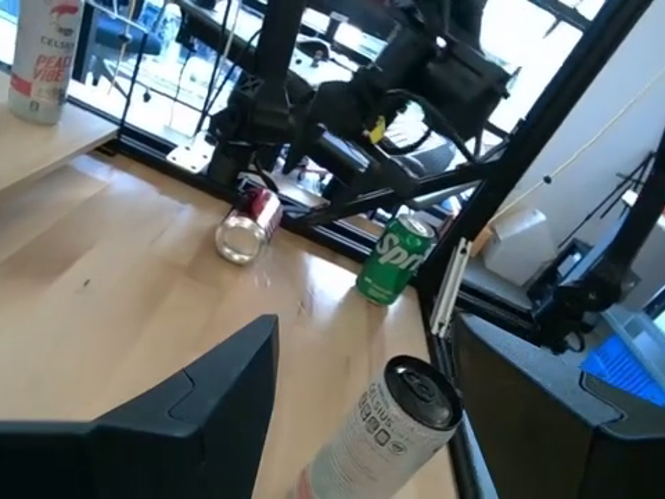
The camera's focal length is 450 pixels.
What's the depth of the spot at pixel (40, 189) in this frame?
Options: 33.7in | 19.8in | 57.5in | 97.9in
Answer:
19.8in
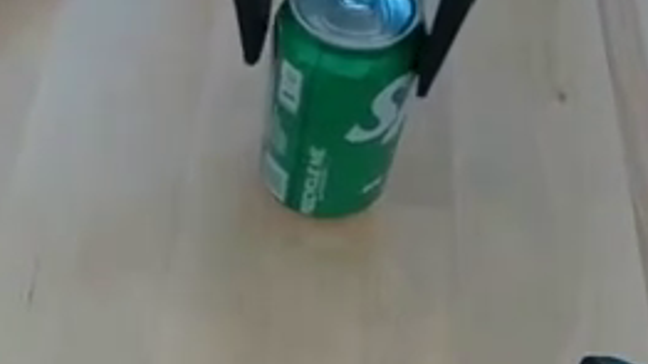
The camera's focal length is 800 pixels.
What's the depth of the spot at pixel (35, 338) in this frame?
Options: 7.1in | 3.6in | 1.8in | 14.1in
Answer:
14.1in
